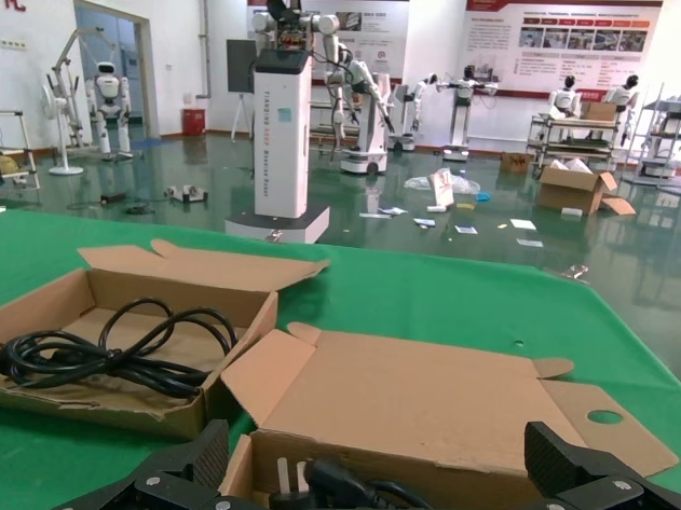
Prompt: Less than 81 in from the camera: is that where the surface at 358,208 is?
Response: nope

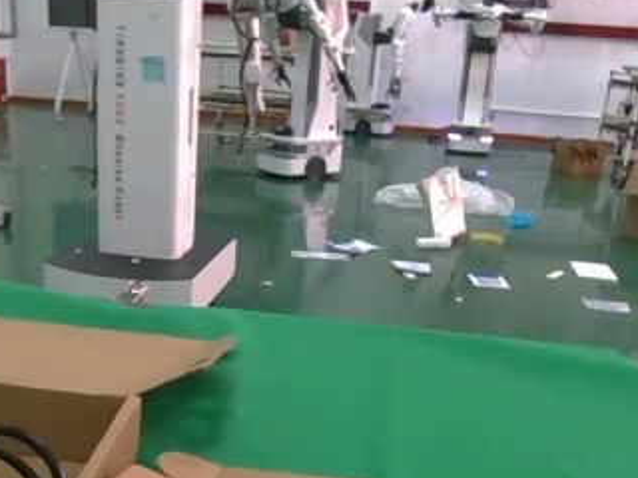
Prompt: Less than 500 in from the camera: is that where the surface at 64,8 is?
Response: yep

